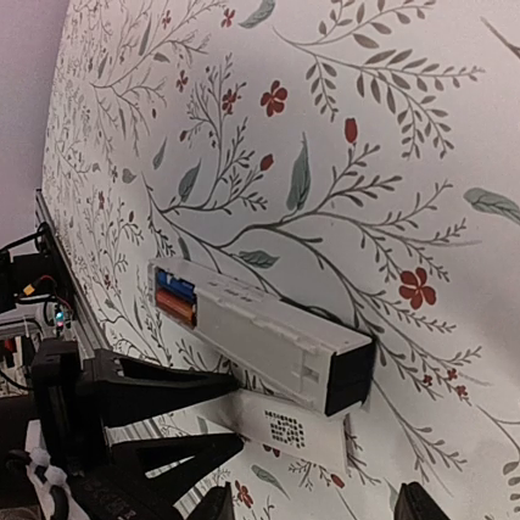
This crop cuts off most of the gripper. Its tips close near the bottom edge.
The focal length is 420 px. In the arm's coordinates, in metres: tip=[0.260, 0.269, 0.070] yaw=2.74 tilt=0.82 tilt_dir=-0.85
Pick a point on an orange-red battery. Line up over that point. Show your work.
Orange-red battery: at (180, 309)
Going straight down, the gripper lands at: (434, 423)
Error right in the image ≈ -0.133 m
Error up in the image ≈ 0.032 m
Image right, in the arm's axes = (cos(yaw), sin(yaw)) = (cos(2.74), sin(2.74)) = (-0.920, 0.391)
Image up, in the arm's axes = (-sin(yaw), cos(yaw)) = (-0.391, -0.920)
Move = error right × image right + error up × image up = -0.133 × (-0.920, 0.391) + 0.032 × (-0.391, -0.920) = (0.110, -0.081) m
Target = tip + move = (0.260, 0.269) + (0.110, -0.081) = (0.370, 0.188) m
Distance to move = √(0.110² + (-0.081)²) = 0.137 m
Lined up already (within 0.02 m)? 0.137 ≥ 0.02, so no
